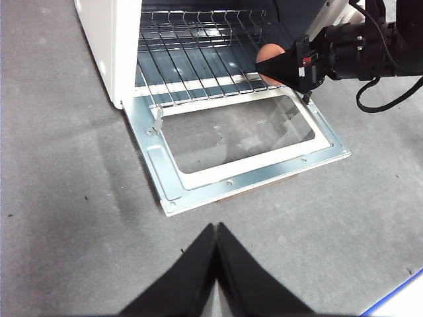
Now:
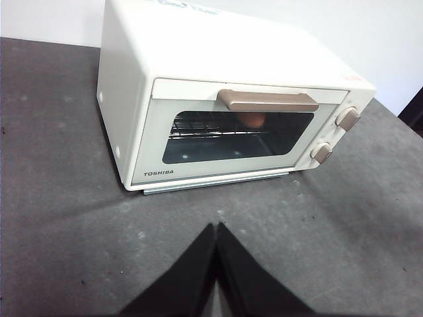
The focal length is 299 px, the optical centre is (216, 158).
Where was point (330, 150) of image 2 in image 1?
hidden
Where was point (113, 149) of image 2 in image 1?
[98, 65]
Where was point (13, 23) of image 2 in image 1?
out of view
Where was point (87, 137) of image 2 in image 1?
[71, 53]
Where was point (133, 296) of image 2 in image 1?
[135, 208]
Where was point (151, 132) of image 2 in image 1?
[133, 44]
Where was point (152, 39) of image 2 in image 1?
out of view
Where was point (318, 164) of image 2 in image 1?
hidden
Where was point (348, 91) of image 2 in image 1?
out of view
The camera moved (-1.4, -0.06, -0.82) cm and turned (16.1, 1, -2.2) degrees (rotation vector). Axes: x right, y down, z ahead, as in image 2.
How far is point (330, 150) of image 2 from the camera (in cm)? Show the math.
Same point in image 1: hidden, so can't triangulate
Depth by eye ≈ 51.6 cm
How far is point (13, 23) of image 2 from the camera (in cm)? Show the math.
Same point in image 1: out of view, so can't triangulate
Depth by eye ≈ 57.6 cm
